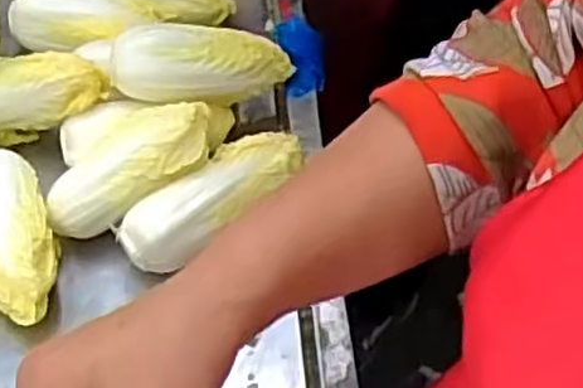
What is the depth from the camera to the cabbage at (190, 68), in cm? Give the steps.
Opposite edges: (109, 63), (292, 63)
True span across the line of sight ≈ 11.9 cm
Span in the image = 292 - 109 = 183 px
Focal length ≈ 870 px
Depth = focal length × true span / span in the image = 870 × 11.9 / 183 = 56.6 cm
